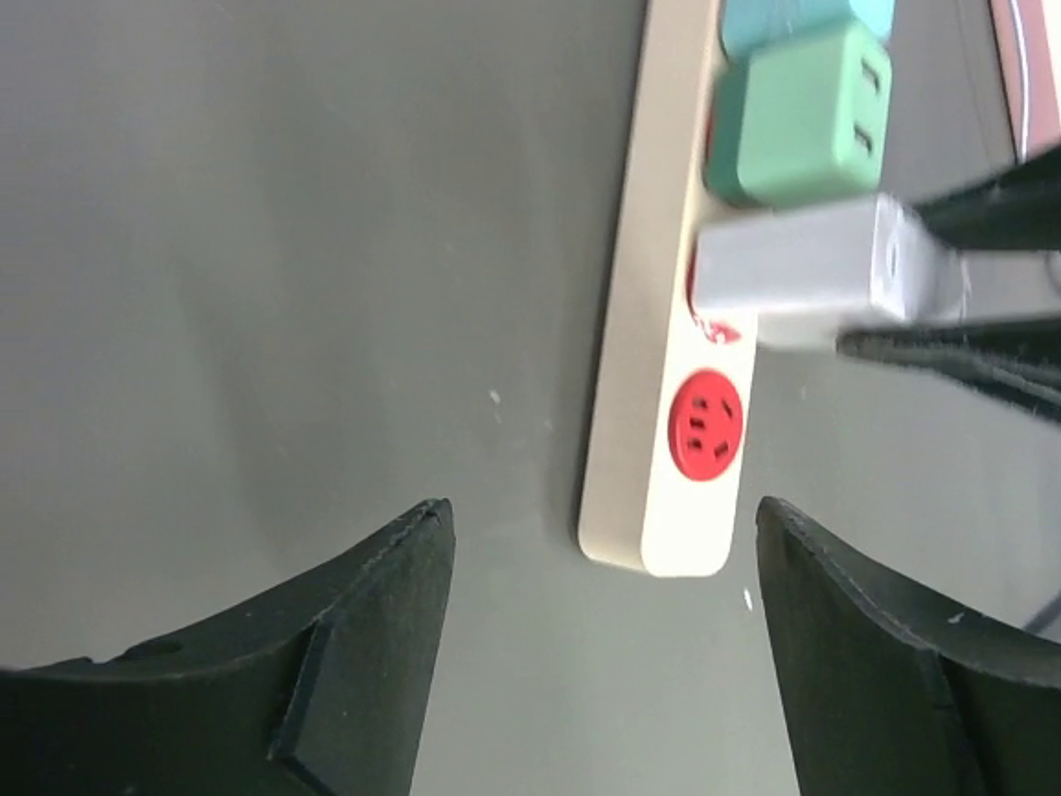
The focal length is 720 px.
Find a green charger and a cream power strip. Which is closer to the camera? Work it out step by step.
Green charger: pixel (798, 129), depth ≈ 19.4 cm
Cream power strip: pixel (659, 495), depth ≈ 21.8 cm
Depths: 19.4 < 21.8
Closer: green charger
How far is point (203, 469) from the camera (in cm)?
17.1
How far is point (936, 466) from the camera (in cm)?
37.7
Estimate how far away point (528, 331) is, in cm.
22.4
